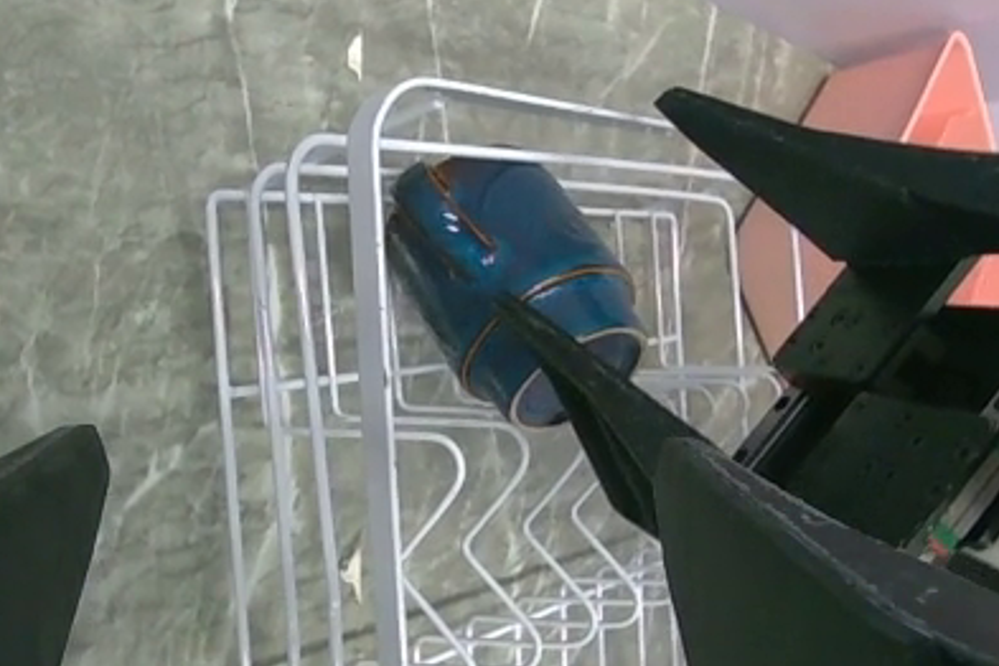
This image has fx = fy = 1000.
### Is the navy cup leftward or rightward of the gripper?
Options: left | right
right

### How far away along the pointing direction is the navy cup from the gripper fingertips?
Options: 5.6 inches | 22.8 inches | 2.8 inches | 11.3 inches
5.6 inches

